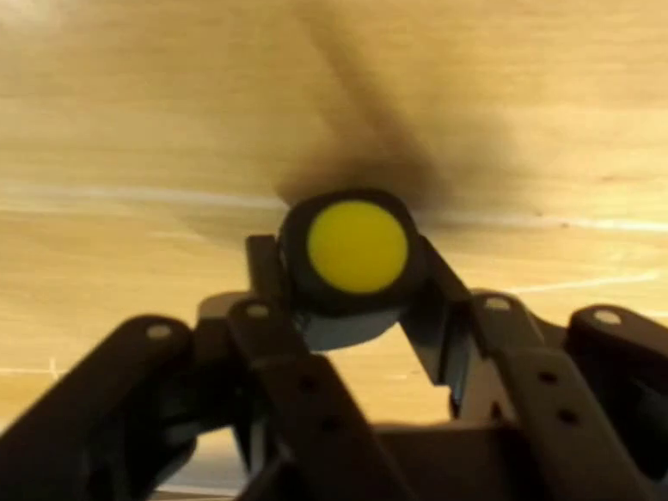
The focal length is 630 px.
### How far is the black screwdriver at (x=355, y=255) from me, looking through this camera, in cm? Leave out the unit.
14.2

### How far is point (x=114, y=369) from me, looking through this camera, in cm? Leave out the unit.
10.1

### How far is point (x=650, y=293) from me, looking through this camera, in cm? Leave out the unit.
18.9

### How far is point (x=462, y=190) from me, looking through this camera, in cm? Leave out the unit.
15.5

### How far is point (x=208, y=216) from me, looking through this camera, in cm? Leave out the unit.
16.6

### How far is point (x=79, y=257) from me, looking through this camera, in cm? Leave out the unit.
18.6

